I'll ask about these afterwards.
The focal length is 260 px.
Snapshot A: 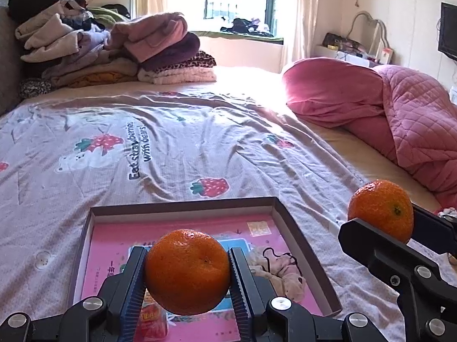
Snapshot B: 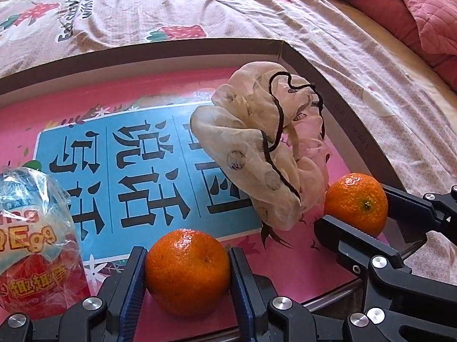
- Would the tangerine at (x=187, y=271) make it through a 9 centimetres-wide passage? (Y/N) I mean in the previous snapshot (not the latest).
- Y
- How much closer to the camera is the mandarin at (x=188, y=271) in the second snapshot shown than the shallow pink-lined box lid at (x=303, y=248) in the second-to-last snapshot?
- 23.4 centimetres
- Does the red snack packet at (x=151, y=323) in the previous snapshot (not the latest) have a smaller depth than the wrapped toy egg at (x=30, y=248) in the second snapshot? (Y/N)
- N
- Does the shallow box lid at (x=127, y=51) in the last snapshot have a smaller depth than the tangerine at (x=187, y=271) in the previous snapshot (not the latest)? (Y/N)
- N
